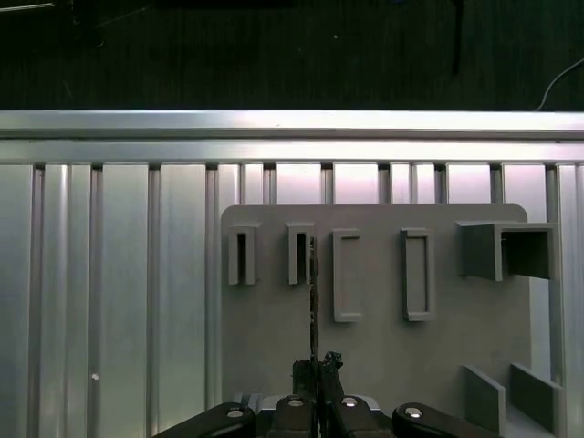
Identify whichever of pixel x=372, y=376 and pixel x=440, y=28 lies farther from the camera.
[A] pixel x=440, y=28
[B] pixel x=372, y=376
A
Which object has the greater depth, pixel x=446, y=54 or pixel x=496, y=337?
[A] pixel x=496, y=337
[B] pixel x=446, y=54
B
What's the camera depth reading for pixel x=500, y=204?
[A] 113 millimetres
[B] 245 millimetres
B
Depth of pixel x=248, y=228 from the viewer?
[A] 218 millimetres
[B] 110 millimetres
A
If you measured straight from pixel x=440, y=28 to pixel x=400, y=357 with a ruler, what would you get?
[A] 1196 millimetres
[B] 807 millimetres
A
